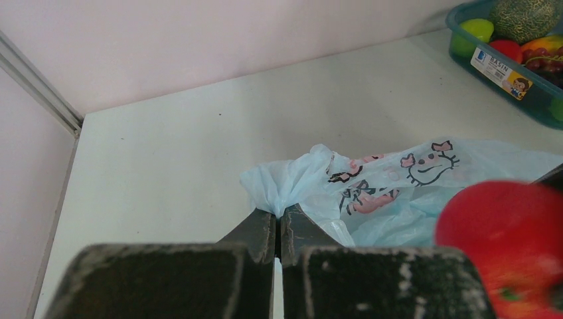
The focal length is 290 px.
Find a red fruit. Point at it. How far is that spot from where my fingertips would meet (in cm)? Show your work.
Where the fingertips would meet: at (280, 196), depth ≈ 14.9 cm
Red fruit: at (507, 46), depth ≈ 54.4 cm
Forward = object depth - fingertip depth = 54.4 - 14.9 = 39.5 cm
Right of the fingertips ≈ 43.3 cm
Down from the fingertips ≈ -23.6 cm
Distance = √(forward² + right² + down²) = √(39.5² + 43.3² + (-23.6)²) = 63.2 cm
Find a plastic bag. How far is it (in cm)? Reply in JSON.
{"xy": [366, 218], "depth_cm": 37.8}
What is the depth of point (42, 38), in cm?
52.1
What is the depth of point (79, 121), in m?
0.66
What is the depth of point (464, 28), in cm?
58.8
